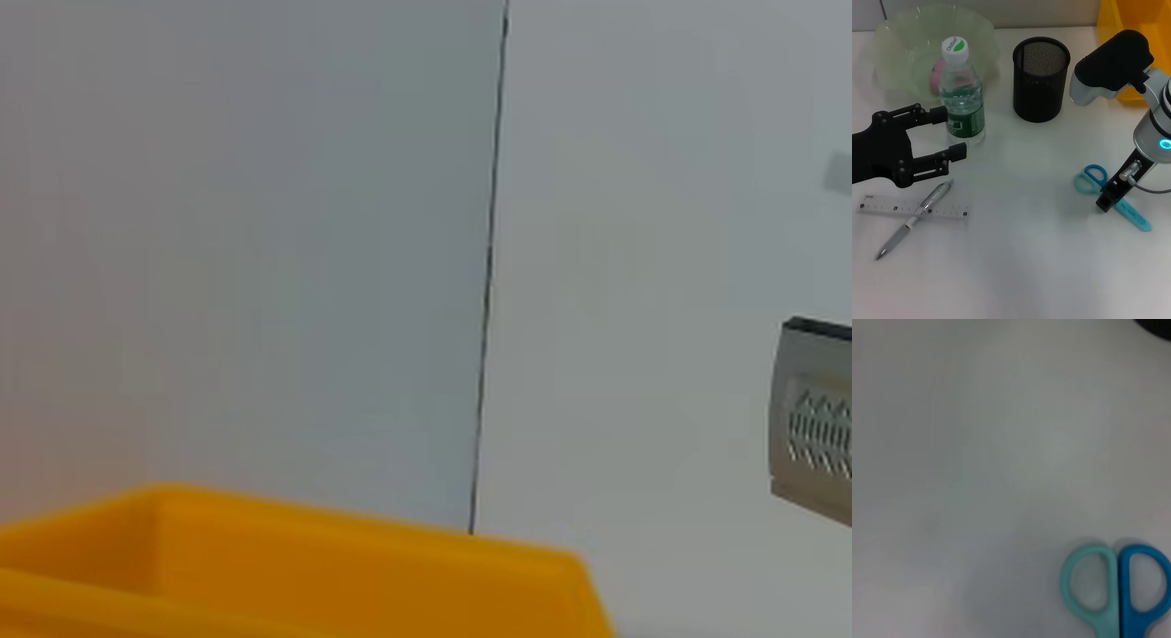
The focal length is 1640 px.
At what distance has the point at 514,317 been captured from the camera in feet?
2.960

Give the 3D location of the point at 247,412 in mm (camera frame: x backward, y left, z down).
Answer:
(-714, 77, 40)

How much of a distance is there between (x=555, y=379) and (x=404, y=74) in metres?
0.196

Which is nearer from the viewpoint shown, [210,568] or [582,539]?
[210,568]

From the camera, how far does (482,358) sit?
0.914 meters

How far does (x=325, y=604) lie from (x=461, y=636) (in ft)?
0.185

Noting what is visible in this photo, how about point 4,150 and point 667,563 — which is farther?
point 667,563

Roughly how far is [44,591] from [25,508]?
0.260 ft

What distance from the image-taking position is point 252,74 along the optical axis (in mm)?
691

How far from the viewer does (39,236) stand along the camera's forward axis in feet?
1.925

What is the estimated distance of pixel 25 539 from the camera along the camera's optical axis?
22.94 inches

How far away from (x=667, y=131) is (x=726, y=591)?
0.246m

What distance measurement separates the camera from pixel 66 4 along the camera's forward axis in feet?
1.927

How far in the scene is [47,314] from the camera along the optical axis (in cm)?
59.4

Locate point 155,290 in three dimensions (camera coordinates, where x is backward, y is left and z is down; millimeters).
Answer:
(-647, 104, -11)

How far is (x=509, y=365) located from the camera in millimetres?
906

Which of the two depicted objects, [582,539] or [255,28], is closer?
[255,28]

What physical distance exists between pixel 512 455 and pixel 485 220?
131mm

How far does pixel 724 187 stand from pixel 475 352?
0.166 meters

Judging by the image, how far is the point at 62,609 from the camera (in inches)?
20.41

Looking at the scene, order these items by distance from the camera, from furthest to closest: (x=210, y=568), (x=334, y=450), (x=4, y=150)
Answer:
(x=334, y=450)
(x=210, y=568)
(x=4, y=150)

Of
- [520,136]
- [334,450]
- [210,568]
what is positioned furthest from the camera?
[520,136]

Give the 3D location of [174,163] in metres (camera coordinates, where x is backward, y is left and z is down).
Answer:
(-0.651, 0.097, -0.060)
